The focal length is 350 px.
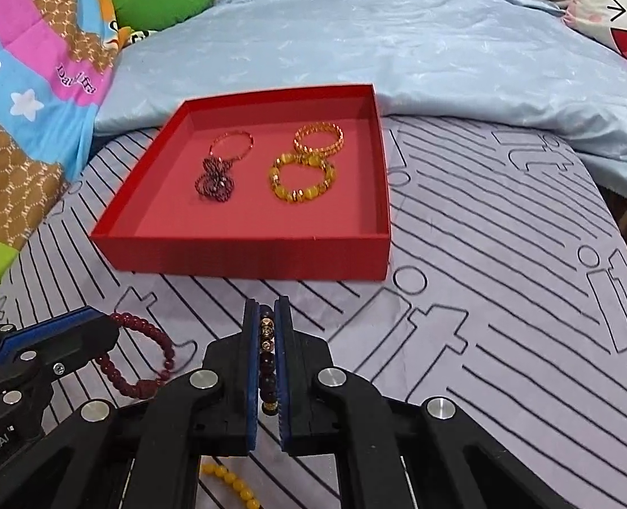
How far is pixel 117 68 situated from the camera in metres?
0.561

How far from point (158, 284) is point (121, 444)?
22.9 centimetres

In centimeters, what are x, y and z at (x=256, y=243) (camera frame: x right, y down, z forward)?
(-3.8, -0.7, 22.8)

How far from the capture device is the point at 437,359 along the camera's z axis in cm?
21.2

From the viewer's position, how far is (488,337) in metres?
0.215

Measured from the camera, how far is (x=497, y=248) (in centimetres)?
25.9

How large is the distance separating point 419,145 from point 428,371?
9.61 inches

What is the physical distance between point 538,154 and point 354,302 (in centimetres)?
28.6

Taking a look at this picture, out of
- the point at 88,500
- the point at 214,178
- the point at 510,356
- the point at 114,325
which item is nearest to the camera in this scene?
the point at 88,500

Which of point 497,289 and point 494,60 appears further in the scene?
point 494,60

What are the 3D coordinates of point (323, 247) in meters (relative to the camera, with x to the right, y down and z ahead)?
(0.006, -0.004, 0.226)

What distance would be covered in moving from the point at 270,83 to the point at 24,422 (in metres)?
0.451

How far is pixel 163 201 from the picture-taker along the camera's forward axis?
339mm

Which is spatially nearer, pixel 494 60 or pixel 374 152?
pixel 374 152

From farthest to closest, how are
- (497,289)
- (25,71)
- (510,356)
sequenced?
(25,71), (497,289), (510,356)

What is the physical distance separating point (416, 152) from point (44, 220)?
457mm

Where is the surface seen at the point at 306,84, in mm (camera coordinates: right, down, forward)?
(-5, -214, 407)

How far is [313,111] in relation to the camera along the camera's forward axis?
1.288ft

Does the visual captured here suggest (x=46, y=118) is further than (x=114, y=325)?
Yes

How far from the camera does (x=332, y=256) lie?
0.233 m

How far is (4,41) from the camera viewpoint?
33.2 centimetres

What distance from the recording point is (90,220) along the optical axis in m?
0.334

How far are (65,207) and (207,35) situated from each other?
506 mm
